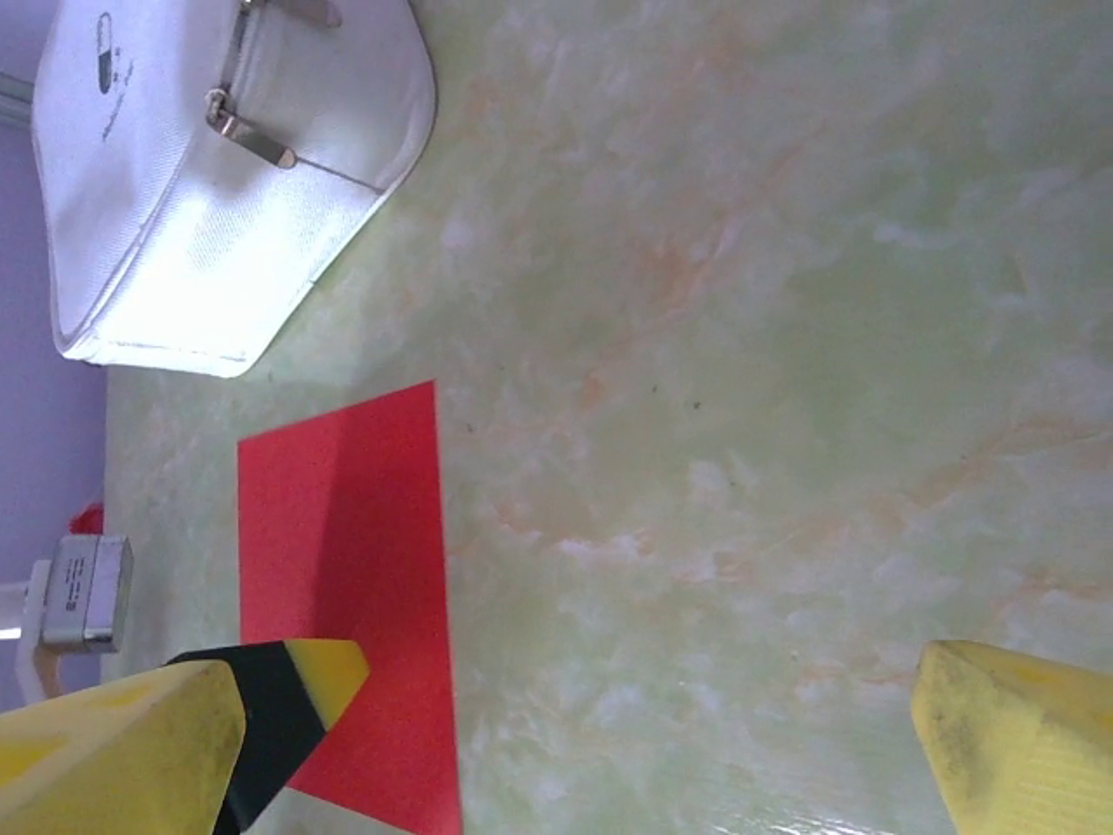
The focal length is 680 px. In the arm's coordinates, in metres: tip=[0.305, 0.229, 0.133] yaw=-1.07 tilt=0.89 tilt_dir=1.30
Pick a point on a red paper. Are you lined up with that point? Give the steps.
Red paper: pixel (341, 543)
Spot straight below the gripper: (868, 595)
Offset right in the image: about -0.254 m
Offset up in the image: about 0.010 m
Image right, in the arm's axes = (cos(yaw), sin(yaw)) = (cos(-1.07), sin(-1.07)) = (0.480, -0.877)
Image up, in the arm's axes = (-sin(yaw), cos(yaw)) = (0.877, 0.480)
Move = offset right * image right + offset up * image up = -0.254 * (0.480, -0.877) + 0.010 * (0.877, 0.480) = (-0.113, 0.228) m
New position = tip + move = (0.305, 0.229) + (-0.113, 0.228) = (0.192, 0.457) m
Length of the move = sqrt((-0.113)^2 + 0.228^2) = 0.254 m
Lined up (within 0.02 m)? 0.254 >= 0.02, so no
